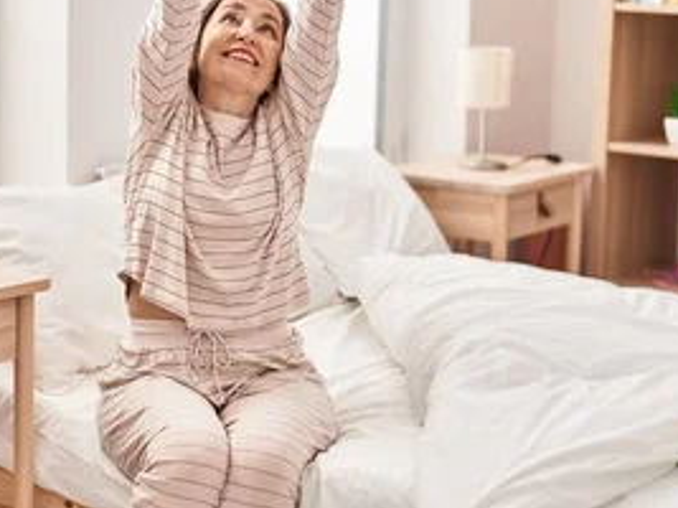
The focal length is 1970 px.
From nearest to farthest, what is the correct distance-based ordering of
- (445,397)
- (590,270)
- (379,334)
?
1. (445,397)
2. (379,334)
3. (590,270)

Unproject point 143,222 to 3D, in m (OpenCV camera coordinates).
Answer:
(-0.32, -0.05, 3.27)

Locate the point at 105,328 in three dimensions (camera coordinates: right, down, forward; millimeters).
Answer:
(-421, 135, 3547)

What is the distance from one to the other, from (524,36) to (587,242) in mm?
565

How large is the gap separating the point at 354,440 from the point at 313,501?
158 millimetres

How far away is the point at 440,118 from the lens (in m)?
5.09

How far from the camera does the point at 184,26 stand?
3.21 metres

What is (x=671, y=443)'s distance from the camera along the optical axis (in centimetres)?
280

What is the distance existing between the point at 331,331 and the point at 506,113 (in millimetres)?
1509

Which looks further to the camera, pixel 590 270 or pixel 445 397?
pixel 590 270

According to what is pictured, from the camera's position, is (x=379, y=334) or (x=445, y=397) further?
(x=379, y=334)

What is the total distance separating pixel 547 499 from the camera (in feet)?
9.02

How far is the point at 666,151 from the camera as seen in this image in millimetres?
4761

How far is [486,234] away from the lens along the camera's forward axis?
4508mm

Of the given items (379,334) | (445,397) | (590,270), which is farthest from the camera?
(590,270)

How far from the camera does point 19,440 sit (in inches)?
129

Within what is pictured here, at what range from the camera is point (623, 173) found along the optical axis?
4915 mm

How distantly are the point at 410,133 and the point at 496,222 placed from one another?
73cm

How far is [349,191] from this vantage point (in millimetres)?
4212

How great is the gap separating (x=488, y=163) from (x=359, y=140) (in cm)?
44

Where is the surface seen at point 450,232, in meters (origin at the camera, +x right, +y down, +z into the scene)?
(0.25, -0.05, 4.56)

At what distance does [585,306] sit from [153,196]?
731 mm
